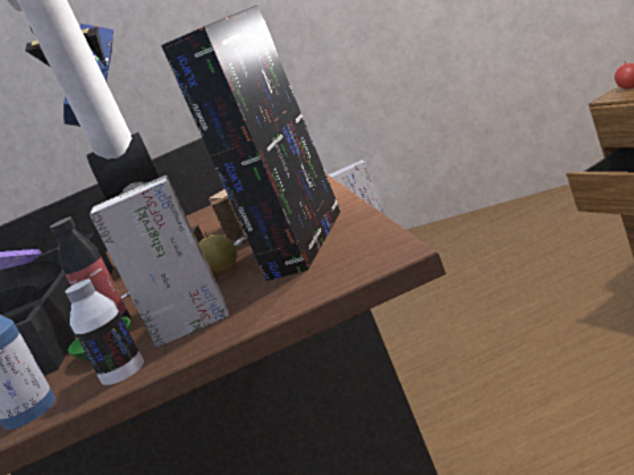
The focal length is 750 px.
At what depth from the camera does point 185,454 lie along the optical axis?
67.15 inches

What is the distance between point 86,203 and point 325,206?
676 mm

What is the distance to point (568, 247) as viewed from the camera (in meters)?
2.817

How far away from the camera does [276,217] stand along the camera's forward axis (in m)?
0.920

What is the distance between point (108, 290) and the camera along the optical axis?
3.288 ft

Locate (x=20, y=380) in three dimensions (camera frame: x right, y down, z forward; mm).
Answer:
(-329, 159, 820)

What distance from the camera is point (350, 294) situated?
2.719 ft

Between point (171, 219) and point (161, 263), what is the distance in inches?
2.09

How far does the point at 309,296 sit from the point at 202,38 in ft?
1.045

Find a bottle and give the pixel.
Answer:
[102, 334]

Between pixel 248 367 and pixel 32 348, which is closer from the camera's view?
pixel 32 348

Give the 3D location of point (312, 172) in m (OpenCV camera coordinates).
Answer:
(-0.007, -0.091, 1.049)

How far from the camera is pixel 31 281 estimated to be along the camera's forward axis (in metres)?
1.141

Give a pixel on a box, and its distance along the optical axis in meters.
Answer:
(160,260), 0.865 meters

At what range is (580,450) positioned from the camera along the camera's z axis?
5.931 ft

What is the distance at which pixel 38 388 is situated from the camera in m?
0.837

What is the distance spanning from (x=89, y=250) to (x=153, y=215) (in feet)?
0.603
